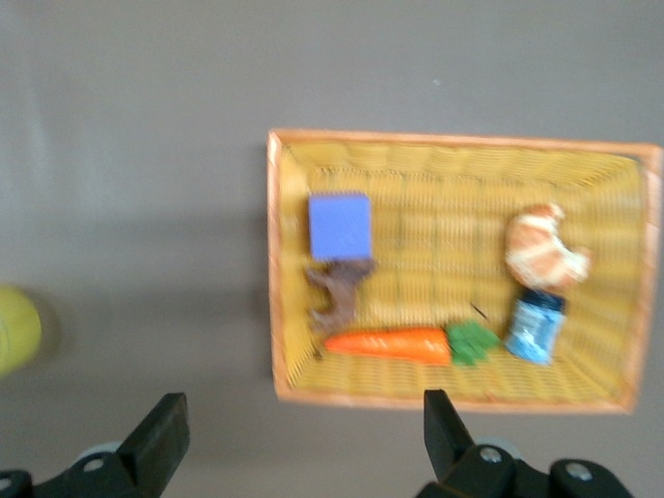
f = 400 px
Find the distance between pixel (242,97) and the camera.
Close to 17.8 in.
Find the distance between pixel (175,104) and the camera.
Close to 17.9 in.
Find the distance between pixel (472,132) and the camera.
Close to 18.0 in.
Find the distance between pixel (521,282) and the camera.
Close to 17.8 in.
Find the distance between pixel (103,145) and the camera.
Close to 18.2 in.
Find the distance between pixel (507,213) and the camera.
Close to 18.2 in.
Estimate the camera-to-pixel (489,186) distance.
18.0 in from the camera.
